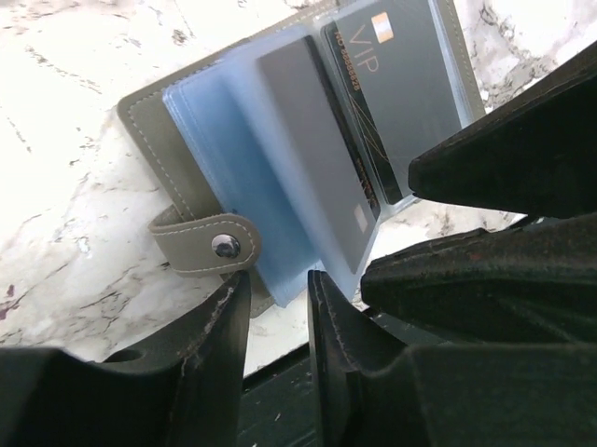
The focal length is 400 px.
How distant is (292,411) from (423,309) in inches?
5.25

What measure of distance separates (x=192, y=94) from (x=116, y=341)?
10.1cm

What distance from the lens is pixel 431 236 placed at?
0.23 meters

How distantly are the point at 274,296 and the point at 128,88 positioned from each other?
97 mm

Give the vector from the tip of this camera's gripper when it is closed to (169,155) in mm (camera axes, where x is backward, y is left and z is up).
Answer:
(-5, 43, 47)

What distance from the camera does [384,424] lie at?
0.04 meters

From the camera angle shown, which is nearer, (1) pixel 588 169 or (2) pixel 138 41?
(1) pixel 588 169

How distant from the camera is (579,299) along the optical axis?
0.07m

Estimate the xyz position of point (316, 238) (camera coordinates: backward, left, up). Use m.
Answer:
(-0.149, -0.007, -0.006)

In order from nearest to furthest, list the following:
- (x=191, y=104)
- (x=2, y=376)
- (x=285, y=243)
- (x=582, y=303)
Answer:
(x=2, y=376) < (x=582, y=303) < (x=191, y=104) < (x=285, y=243)

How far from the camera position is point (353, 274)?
15.8 cm

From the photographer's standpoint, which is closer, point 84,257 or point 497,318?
point 497,318

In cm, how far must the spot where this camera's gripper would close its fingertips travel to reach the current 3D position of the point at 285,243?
1.6

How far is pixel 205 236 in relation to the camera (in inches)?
5.41

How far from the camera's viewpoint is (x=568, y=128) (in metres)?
0.10

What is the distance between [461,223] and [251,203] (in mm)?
141

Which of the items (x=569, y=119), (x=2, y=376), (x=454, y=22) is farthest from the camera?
(x=454, y=22)

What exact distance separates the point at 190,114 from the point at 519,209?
0.359ft

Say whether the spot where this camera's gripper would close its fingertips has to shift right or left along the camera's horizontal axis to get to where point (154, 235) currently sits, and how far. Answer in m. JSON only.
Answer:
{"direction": "left", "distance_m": 0.045}

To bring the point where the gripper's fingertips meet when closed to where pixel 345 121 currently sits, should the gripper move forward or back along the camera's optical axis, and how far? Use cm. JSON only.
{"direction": "forward", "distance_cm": 2.6}

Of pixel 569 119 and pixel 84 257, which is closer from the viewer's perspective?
pixel 569 119

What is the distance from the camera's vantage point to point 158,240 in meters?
0.14

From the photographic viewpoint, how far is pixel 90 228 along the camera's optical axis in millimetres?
150

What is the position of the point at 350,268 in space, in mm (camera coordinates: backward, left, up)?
(-157, -20, -18)

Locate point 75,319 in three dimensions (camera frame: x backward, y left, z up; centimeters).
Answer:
(-15.2, 8.5, -3.7)

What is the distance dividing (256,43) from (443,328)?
4.14 inches

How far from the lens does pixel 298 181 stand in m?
0.14
